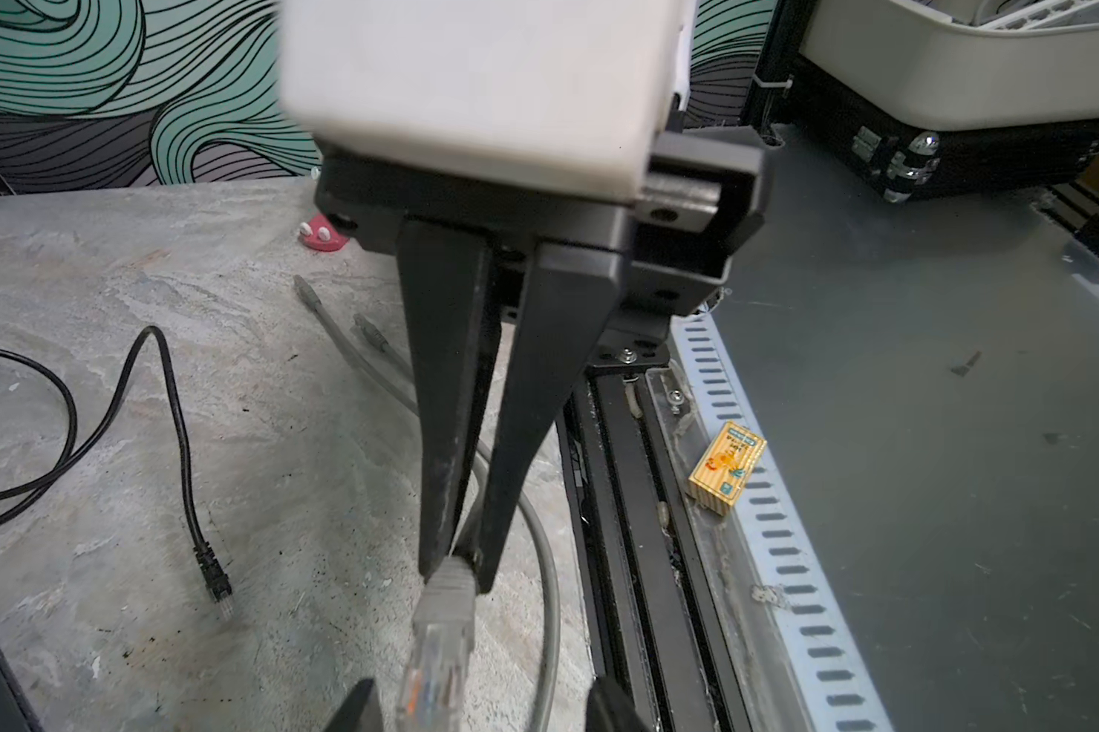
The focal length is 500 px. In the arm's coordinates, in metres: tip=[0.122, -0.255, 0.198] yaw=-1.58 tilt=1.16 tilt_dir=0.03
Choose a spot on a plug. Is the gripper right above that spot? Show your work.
Plug: at (431, 678)
Where the gripper would land: (477, 700)
Gap right in the image ≈ -0.009 m
Gap up in the image ≈ 0.003 m
Image right, in the arm's axes = (cos(yaw), sin(yaw)) = (cos(-1.58), sin(-1.58)) = (-0.009, -1.000)
Image up, in the arm's axes = (-sin(yaw), cos(yaw)) = (1.000, -0.009)
Move = gap right × image right + gap up × image up = -0.009 × (-0.009, -1.000) + 0.003 × (1.000, -0.009) = (0.003, 0.009) m
New position = tip + move = (0.122, -0.255) + (0.003, 0.009) = (0.125, -0.246) m
Length of the move = √(0.003² + 0.009²) = 0.009 m
Lined up (within 0.02 m)? 0.009 < 0.02, so yes
